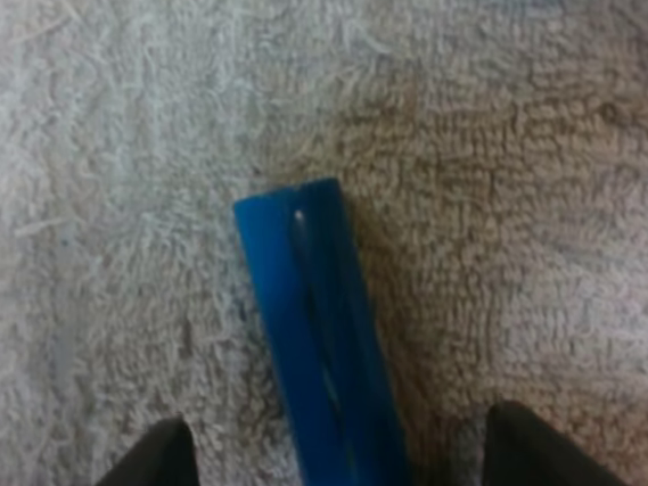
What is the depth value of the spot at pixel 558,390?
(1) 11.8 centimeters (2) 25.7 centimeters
(1)
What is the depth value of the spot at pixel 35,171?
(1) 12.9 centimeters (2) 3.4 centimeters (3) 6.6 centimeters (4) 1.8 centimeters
(1)
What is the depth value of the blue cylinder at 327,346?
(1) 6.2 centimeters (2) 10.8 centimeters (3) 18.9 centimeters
(2)
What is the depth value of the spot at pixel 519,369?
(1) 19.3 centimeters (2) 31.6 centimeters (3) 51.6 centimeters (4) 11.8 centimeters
(4)
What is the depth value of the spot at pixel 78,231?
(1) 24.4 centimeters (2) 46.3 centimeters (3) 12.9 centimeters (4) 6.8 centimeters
(3)
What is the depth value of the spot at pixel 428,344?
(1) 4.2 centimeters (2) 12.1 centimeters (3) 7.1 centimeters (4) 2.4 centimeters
(2)
